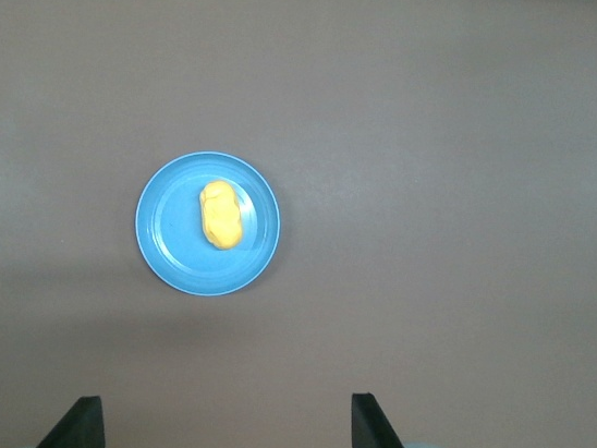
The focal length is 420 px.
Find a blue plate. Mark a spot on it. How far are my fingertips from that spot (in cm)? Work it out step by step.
Where the fingertips would meet: pixel (227, 401), depth ≈ 16.4 cm
Blue plate: pixel (177, 249), depth ≈ 59.3 cm
Forward = object depth - fingertip depth = 59.3 - 16.4 = 42.9 cm
Right of the fingertips ≈ -9.9 cm
Down from the fingertips ≈ -5.8 cm
Distance = sqrt(forward^2 + right^2 + down^2) = sqrt(42.9^2 + (-9.9)^2 + (-5.8)^2) = 44.4 cm
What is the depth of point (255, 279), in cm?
60.9
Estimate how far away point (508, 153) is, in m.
0.61
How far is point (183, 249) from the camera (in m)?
0.59
